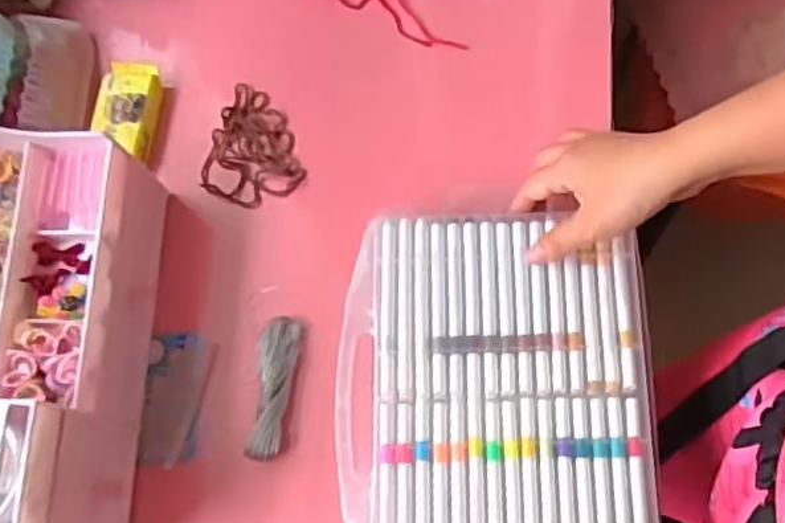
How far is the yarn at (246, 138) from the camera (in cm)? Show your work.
Edge pixels: (247, 84), (247, 209)
Actual span ≈ 10.1 cm
Span in pixels = 209 - 84 = 125 px
Focal length ≈ 770 px
Distance from the camera = focal length × actual span / span in pixels = 770 × 10.1 / 125 = 62.2 cm
